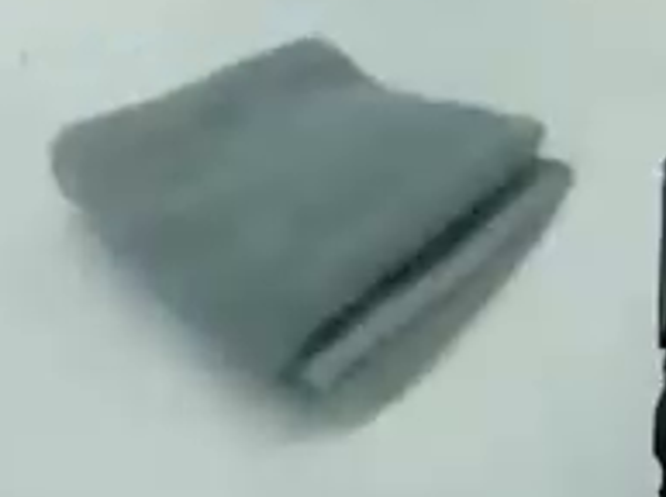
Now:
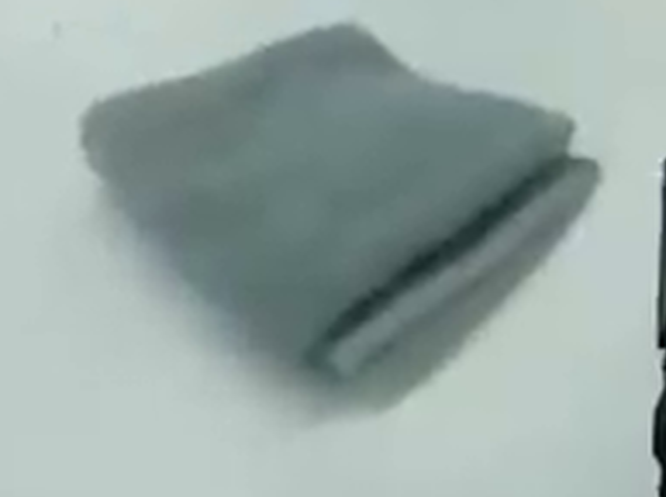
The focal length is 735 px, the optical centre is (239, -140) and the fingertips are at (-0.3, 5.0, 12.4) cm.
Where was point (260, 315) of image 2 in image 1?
[234, 334]
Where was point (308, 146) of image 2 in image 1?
[277, 164]
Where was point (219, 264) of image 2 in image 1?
[191, 284]
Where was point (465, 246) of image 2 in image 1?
[437, 258]
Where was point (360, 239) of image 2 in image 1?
[331, 255]
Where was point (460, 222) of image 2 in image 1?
[431, 234]
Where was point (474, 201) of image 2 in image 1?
[445, 212]
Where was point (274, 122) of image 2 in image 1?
[240, 142]
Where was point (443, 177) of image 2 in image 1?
[413, 189]
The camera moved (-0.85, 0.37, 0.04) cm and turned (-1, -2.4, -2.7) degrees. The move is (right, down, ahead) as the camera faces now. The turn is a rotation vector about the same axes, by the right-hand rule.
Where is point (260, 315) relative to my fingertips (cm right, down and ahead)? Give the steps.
Match in image 1: (234, 334)
Lens distortion: too large to triangulate
Depth: about 22.9 cm
Right of the camera: about 0.8 cm
Down from the camera: about 16.5 cm
From the fingertips = (right, down, depth) - fingertips = (0.8, 16.5, 22.9) - (-0.3, 5.0, 12.4) = (1.1, 11.5, 10.5) cm
Between the fingers? no
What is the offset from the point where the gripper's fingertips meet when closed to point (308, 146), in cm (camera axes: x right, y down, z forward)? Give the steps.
Match in image 1: (277, 164)
Lens distortion: too large to triangulate
Depth: about 32.3 cm
Right of the camera: about 3.2 cm
Down from the camera: about 13.3 cm
From the fingertips = (right, down, depth) - fingertips = (3.2, 13.3, 32.3) - (-0.3, 5.0, 12.4) = (3.5, 8.3, 19.9) cm
Between the fingers? no
